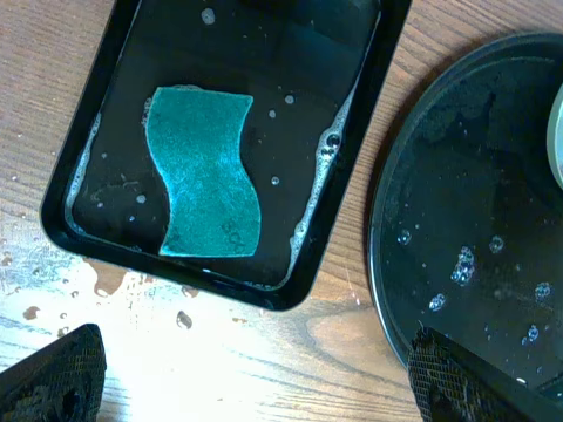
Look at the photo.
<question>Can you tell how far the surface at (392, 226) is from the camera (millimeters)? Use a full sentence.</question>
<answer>Along the camera's viewing axis, the surface at (392, 226) is 331 mm out.</answer>
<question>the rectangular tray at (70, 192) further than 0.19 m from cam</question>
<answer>yep</answer>
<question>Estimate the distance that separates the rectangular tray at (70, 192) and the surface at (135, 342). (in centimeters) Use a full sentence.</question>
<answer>The distance from the rectangular tray at (70, 192) to the surface at (135, 342) is 12.0 cm.</answer>
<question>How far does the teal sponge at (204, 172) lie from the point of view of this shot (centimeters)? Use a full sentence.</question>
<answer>Along the camera's viewing axis, the teal sponge at (204, 172) is 27.7 cm out.</answer>
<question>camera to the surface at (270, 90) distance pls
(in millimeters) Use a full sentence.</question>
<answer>The surface at (270, 90) appears at a camera distance of 292 mm.</answer>
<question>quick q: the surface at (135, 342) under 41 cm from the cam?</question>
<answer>yep</answer>
